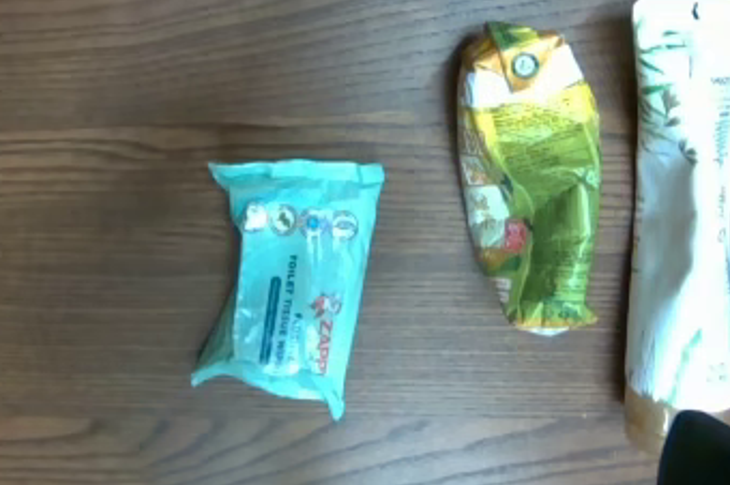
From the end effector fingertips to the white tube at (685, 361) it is 28.4cm.
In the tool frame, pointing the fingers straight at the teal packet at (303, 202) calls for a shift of 1.2cm right and 7.7cm down.
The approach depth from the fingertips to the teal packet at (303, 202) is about 23.6cm.
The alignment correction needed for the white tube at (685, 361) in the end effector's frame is 18.2cm right and 12.7cm down.
